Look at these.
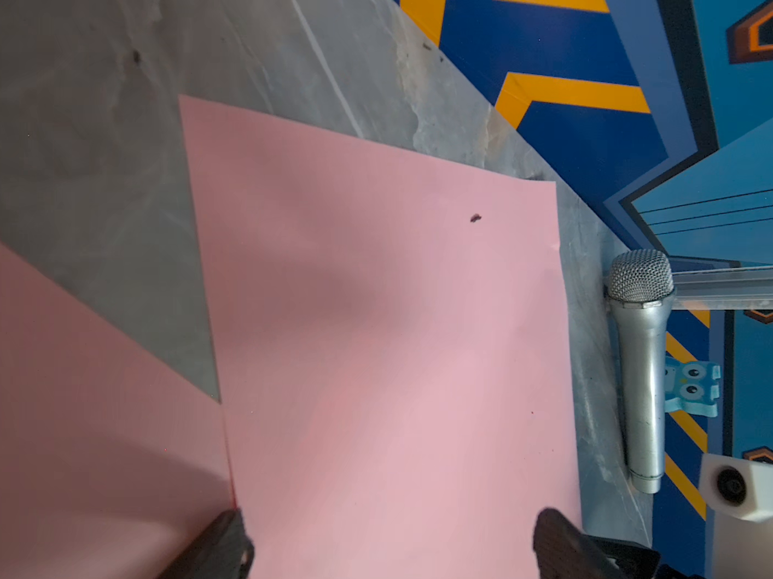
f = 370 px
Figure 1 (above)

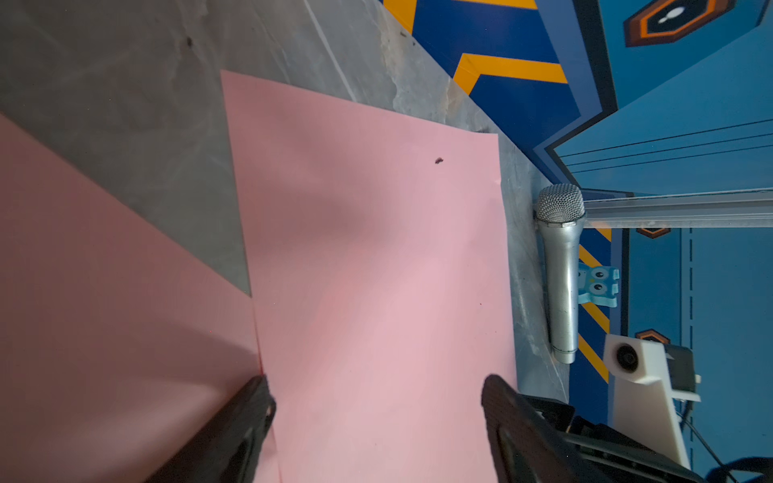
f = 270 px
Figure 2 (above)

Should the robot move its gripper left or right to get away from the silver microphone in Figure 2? left
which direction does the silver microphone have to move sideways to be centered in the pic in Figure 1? left
